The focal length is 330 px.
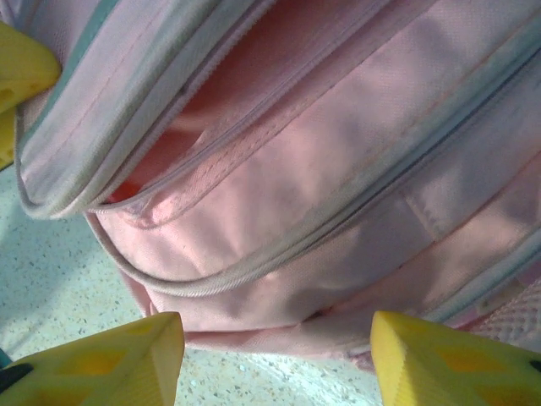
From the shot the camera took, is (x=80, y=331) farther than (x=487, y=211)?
Yes

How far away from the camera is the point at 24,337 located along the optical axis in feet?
0.983

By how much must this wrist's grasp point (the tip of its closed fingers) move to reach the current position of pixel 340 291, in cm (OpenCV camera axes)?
(2.3, -0.4, 2.7)

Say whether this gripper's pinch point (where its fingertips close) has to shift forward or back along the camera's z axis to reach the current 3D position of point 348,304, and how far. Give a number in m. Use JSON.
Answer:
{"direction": "forward", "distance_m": 0.030}

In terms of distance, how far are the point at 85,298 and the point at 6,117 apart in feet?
0.551

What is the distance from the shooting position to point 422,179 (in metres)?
0.103

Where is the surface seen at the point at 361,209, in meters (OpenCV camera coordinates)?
(0.029, 0.001, 0.106)

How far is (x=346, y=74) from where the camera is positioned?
10.4 centimetres

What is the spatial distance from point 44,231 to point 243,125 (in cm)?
28.1

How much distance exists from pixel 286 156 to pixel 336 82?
0.093 ft

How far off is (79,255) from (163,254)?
0.647 feet

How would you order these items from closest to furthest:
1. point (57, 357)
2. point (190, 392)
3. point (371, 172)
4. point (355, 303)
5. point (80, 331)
point (57, 357) < point (371, 172) < point (355, 303) < point (190, 392) < point (80, 331)

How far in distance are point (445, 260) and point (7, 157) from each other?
214 millimetres

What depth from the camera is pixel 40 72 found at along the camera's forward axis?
13.8 cm

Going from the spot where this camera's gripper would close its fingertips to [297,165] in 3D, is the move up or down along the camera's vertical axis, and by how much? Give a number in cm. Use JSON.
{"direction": "up", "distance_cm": 4.8}

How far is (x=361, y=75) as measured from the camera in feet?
0.338

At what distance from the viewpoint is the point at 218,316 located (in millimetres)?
131

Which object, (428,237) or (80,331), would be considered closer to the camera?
(428,237)

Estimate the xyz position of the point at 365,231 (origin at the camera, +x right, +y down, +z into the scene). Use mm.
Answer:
(31, 8, 110)

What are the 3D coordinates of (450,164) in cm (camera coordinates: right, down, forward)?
(5.5, -1.3, 10.1)

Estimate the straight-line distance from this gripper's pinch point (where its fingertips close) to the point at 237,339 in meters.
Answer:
0.050

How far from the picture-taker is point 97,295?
0.893 ft

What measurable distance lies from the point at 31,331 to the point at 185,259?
26.6cm

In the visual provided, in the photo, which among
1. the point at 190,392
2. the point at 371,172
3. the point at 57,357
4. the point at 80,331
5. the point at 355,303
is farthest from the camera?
the point at 80,331

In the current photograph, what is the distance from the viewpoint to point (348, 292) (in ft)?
0.393

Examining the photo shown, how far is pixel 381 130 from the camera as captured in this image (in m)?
0.101
